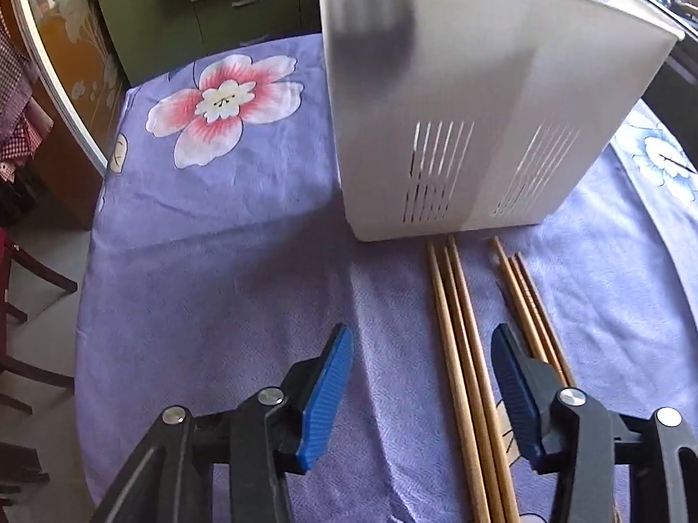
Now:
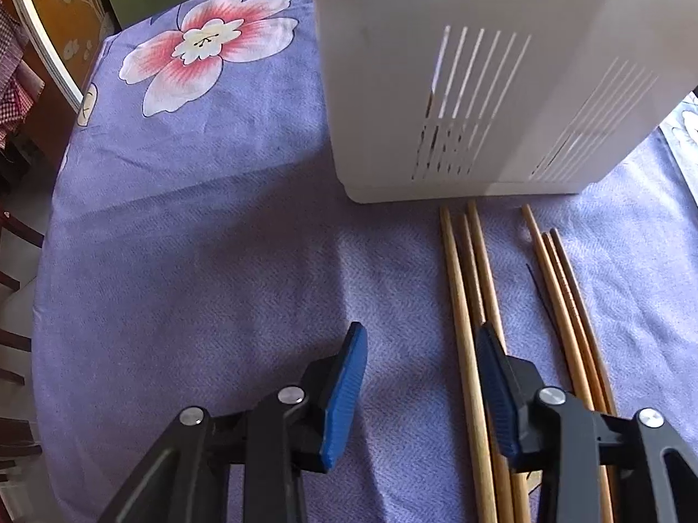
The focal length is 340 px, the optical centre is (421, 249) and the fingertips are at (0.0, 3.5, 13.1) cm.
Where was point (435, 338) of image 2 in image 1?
[426, 340]
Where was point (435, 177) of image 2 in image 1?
[420, 221]
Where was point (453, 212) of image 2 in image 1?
[436, 245]
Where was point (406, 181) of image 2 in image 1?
[399, 224]
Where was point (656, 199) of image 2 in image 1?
[612, 221]
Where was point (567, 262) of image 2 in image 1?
[529, 279]
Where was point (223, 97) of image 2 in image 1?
[247, 155]
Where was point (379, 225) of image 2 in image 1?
[381, 257]
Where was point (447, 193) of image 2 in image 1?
[431, 231]
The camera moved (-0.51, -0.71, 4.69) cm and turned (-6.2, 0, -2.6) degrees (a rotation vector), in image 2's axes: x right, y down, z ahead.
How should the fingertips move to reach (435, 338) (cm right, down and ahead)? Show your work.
Match in image 1: (426, 340)
Lens distortion: small
Corrected for the turn = (426, 340) rotated by (6.2, 0, 2.6) degrees = (423, 302)
Parallax in y = 302 - 338 = -36 px
Pixels from centre = 302 - 249 = 53 px
Depth = (focal length · move down - pixels from centre · move ahead) / parallax = (340 · (-0.71) - 53 · 4.69) / (-36) = (-241.4 - 248.57) / (-36) = -489.97 / (-36) = 13.6 cm
Right of the camera = (x - centre x) · depth / focal length = (435 - 421) · 13.6 / 340 = 0.6 cm
Down from the camera = (y - centre y) · depth / focal length = (338 - 249) · 13.6 / 340 = 3.6 cm
Offset = (right, down, depth) - fingertips = (0.6, 3.6, 13.6) - (0.0, 3.5, 13.1) = (0.6, 0.1, 0.5) cm
Between the fingers? yes
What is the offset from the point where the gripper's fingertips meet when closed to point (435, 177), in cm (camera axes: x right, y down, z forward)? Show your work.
Match in image 1: (420, 221)
Lens distortion: small
Corrected for the turn = (420, 221) rotated by (6.2, 0, 2.6) degrees = (422, 183)
Parallax in x = 422 - 435 = -13 px
Pixels from centre = 422 - 421 = 1 px
Depth = (focal length · move right - pixels from centre · move ahead) / parallax = (340 · (-0.51) - 1 · 4.69) / (-13) = (-173.4 - 4.69) / (-13) = -178.09 / (-13) = 13.7 cm
Right of the camera = (x - centre x) · depth / focal length = (435 - 421) · 13.7 / 340 = 0.6 cm
Down from the camera = (y - centre y) · depth / focal length = (177 - 249) · 13.7 / 340 = -2.9 cm
Offset = (right, down, depth) - fingertips = (0.6, -2.9, 13.7) - (0.0, 3.5, 13.1) = (0.6, -6.4, 0.6) cm
Between the fingers? no
